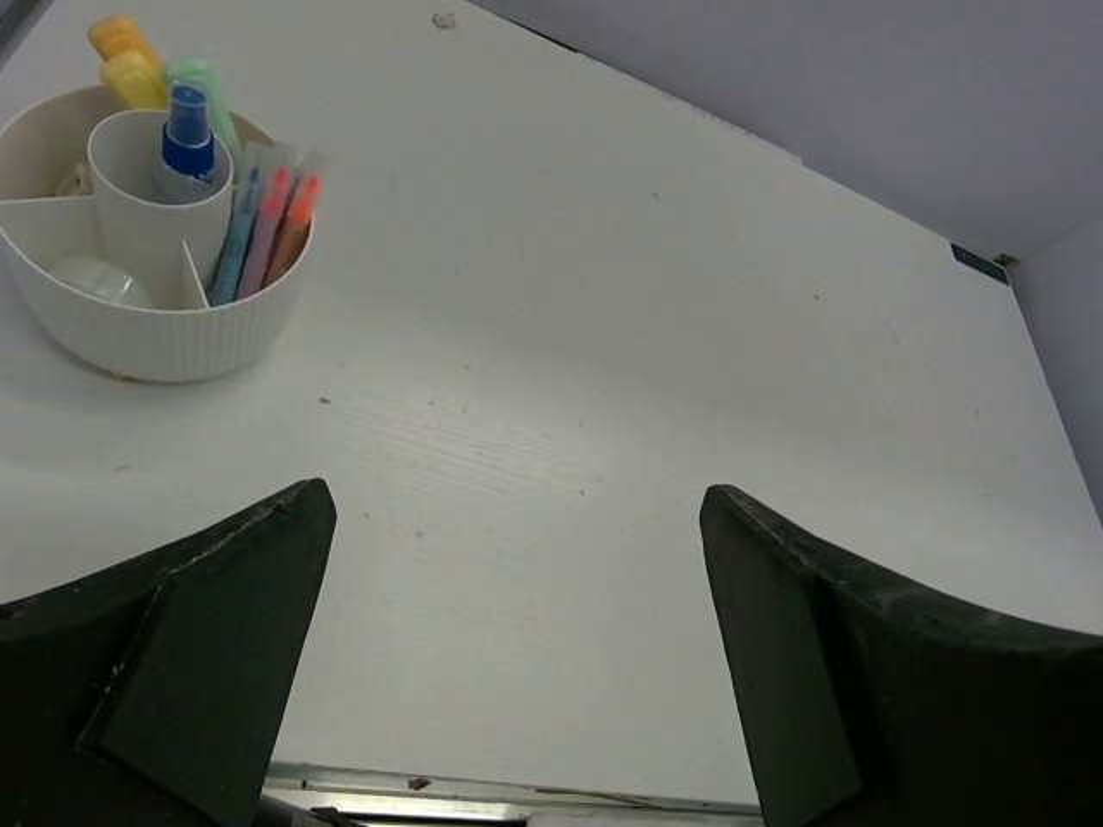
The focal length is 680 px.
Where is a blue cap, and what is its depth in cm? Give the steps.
Pixel: (185, 142)
Edge pixels: (188, 87), (188, 174)
Size in pixels = 174 - 87 = 87 px
Actual size ≈ 4.1 cm
Depth = focal length × actual size / size in pixels = 680 × 4.1 / 87 = 32.0 cm
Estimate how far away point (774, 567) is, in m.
0.103
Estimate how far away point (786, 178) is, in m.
0.798
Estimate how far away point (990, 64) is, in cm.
74.3
